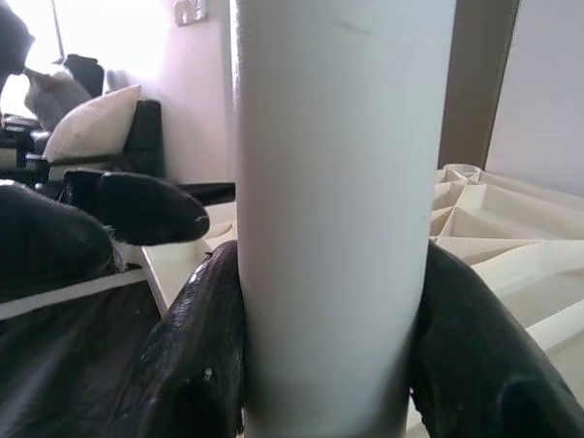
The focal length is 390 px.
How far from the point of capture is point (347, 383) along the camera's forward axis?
0.065m

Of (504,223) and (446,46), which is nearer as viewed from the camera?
(446,46)

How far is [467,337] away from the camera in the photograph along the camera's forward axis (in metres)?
0.059

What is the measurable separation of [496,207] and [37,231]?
0.454 m

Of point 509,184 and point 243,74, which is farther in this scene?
point 509,184

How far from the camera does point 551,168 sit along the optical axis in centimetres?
48.8

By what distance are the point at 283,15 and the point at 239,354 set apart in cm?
5.3

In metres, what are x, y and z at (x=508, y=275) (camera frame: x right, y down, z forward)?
(0.167, 0.044, 0.302)

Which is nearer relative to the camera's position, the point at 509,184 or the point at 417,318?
the point at 417,318

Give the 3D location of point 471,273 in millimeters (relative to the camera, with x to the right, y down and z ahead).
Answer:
(32, 10, 70)

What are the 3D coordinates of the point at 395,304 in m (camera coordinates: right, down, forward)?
(0.017, 0.014, 0.064)

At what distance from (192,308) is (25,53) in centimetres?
16.0

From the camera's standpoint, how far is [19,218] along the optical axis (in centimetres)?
10.0

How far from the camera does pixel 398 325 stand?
0.065m

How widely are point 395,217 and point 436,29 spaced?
0.094 feet

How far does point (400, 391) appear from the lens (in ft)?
0.229

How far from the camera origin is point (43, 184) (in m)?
0.173

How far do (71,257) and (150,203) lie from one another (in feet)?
0.225

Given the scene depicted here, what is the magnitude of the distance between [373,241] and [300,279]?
0.013 meters

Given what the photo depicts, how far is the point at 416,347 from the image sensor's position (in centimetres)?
6.8

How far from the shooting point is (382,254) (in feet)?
0.201
